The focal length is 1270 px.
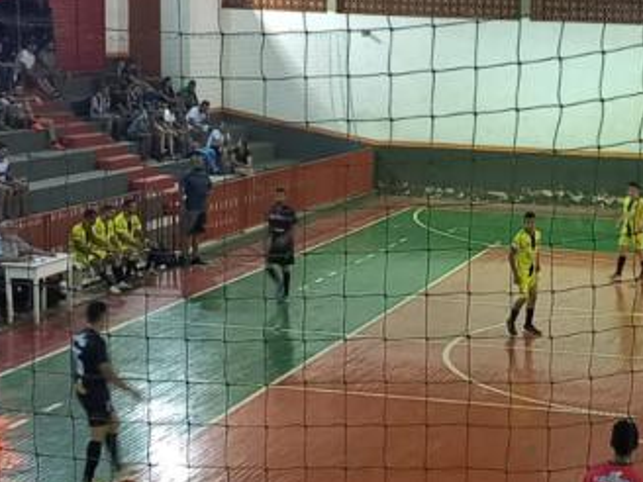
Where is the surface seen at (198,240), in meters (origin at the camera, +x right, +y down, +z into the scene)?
(-1.84, -0.01, 19.99)

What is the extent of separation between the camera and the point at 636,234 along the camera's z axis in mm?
17804

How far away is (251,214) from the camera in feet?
73.0

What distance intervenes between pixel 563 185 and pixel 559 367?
1279 centimetres

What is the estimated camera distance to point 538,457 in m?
10.8

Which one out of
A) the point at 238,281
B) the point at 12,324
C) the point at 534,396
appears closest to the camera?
the point at 534,396

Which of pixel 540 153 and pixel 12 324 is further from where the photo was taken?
pixel 540 153

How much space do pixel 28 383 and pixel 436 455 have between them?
15.3 ft

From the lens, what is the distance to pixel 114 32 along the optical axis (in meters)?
27.9

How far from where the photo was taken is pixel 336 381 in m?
13.3

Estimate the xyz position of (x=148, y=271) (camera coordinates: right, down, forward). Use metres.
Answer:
(-2.43, 0.44, 18.66)

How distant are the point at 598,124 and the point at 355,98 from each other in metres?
5.49

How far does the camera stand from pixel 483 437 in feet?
37.0

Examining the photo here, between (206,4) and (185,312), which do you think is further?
(206,4)

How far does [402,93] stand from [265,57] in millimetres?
3103

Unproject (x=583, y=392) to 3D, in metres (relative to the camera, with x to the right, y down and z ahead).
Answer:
(2.66, 1.55, 12.69)

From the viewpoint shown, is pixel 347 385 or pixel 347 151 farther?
pixel 347 151

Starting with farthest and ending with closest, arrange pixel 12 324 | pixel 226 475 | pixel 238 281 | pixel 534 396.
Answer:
pixel 238 281
pixel 12 324
pixel 534 396
pixel 226 475

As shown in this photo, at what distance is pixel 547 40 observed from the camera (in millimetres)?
25815

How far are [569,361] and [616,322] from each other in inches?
91.0

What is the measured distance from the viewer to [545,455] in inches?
425

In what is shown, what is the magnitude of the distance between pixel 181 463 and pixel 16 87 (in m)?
14.0

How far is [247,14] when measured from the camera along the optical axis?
2803cm
